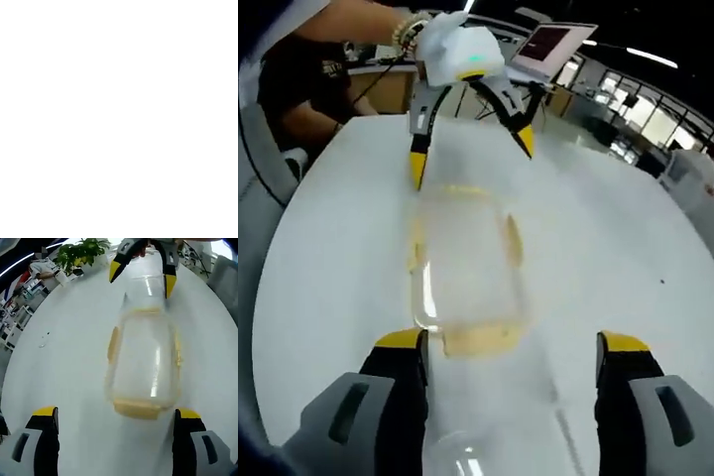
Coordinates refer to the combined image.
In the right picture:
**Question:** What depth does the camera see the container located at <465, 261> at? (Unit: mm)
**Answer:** 216 mm from the camera.

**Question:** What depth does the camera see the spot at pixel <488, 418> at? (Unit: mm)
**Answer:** 122 mm from the camera.

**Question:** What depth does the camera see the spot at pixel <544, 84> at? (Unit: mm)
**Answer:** 418 mm from the camera.

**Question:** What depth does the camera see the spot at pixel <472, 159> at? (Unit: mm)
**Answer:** 351 mm from the camera.

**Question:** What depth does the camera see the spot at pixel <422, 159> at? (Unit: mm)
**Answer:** 226 mm from the camera.

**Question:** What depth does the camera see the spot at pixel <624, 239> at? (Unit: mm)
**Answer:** 306 mm from the camera.

